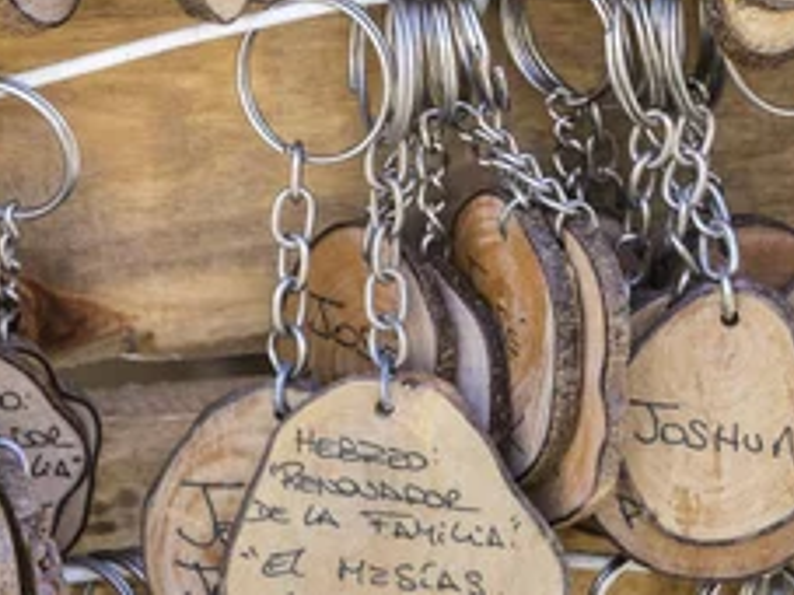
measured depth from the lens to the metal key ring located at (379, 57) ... 0.634 m
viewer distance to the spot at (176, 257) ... 0.651 m
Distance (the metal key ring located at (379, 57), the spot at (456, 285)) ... 0.043 m
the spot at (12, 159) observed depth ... 0.642 m
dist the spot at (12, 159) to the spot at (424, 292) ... 0.079 m
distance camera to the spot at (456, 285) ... 0.623 m
